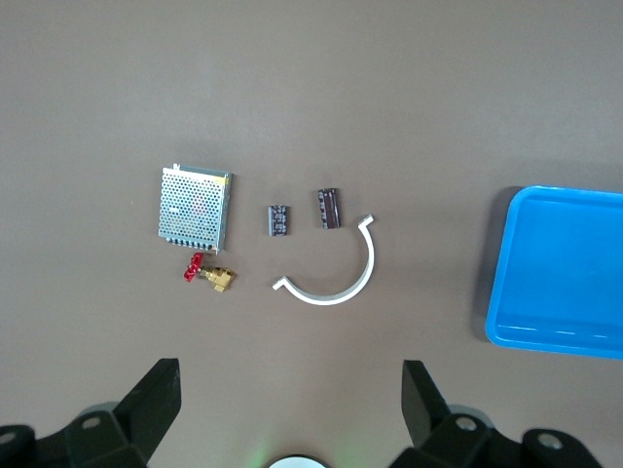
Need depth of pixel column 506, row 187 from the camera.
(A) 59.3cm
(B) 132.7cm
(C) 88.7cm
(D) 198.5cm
A
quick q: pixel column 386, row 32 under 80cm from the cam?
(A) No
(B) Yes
B
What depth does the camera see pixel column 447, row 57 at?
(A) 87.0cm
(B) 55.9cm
B
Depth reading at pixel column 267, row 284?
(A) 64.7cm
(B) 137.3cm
A
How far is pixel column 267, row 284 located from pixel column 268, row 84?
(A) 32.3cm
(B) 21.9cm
A
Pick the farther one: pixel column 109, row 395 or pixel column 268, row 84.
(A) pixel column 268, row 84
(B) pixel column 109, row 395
B
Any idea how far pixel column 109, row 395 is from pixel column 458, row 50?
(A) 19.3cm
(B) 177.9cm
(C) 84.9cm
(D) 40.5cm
C
